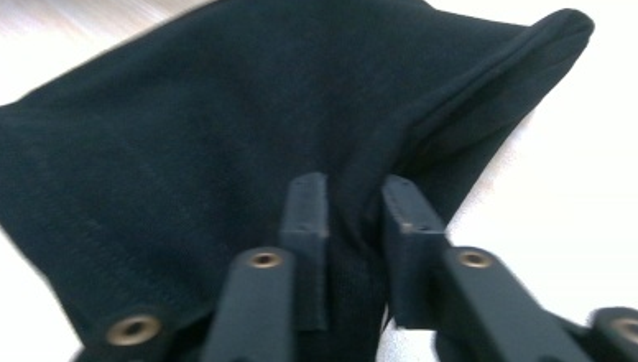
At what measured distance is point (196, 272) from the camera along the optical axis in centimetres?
11.9

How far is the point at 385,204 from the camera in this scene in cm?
8.8

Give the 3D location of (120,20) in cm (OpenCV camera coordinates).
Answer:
(-11.3, -9.1, 20.1)

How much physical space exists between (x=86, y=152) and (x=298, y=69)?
103 millimetres

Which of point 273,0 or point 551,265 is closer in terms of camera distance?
point 551,265

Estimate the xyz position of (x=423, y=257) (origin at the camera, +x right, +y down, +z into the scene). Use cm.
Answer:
(2.2, 1.6, 7.6)

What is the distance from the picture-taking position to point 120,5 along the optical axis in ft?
0.678

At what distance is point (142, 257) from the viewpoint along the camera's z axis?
0.124m

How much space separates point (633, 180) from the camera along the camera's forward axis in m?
0.150

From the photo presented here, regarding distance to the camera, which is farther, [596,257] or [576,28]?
[576,28]

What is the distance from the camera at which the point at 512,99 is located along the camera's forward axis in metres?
0.162

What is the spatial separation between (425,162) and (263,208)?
0.069 meters

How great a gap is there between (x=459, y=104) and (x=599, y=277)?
83mm

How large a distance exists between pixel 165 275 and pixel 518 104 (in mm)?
163

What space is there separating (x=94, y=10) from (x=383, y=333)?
0.757 ft

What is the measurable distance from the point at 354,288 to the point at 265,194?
0.060 m

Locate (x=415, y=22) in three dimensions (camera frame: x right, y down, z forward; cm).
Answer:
(4.8, -7.9, 17.8)

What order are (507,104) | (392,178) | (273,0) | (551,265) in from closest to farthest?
(392,178), (551,265), (507,104), (273,0)

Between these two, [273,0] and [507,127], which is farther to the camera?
[273,0]

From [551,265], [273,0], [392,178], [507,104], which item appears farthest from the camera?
[273,0]

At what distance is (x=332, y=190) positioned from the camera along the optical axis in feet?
0.444

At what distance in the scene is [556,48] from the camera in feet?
0.542

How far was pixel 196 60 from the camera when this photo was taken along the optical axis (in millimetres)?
179
